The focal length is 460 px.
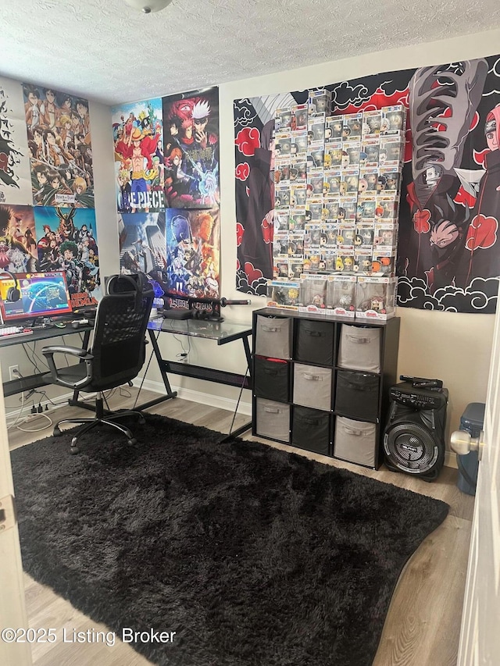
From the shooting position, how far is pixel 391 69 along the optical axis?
113 inches

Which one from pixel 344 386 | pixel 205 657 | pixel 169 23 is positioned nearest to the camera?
pixel 205 657

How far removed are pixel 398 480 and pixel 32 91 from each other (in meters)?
3.87

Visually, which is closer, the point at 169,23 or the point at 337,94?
the point at 169,23

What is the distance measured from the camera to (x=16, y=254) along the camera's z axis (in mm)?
3621

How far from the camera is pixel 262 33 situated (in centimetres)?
262

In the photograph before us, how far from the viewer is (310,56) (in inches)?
117

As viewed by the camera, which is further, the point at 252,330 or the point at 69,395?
the point at 69,395

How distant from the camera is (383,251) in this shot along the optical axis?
296cm

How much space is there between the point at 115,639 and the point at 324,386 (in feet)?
6.12

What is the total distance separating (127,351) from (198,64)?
2.02m

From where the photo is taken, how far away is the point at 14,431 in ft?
11.5

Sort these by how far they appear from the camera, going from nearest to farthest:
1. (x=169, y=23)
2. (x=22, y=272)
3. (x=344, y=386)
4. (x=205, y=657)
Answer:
1. (x=205, y=657)
2. (x=169, y=23)
3. (x=344, y=386)
4. (x=22, y=272)

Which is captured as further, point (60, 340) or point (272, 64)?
point (60, 340)

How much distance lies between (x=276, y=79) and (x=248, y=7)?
1.03 m

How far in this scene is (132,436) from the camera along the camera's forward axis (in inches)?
128

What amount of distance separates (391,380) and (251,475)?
1.10 meters

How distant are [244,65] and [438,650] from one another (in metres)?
3.39

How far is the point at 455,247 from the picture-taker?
2807 mm

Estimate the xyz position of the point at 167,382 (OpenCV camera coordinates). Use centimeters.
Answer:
(-74, 45, 416)

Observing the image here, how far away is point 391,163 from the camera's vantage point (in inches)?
112

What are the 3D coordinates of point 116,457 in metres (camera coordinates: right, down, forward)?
(-0.89, 0.83, 3.07)

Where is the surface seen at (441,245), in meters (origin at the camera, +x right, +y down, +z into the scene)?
(1.18, -0.54, 2.84)
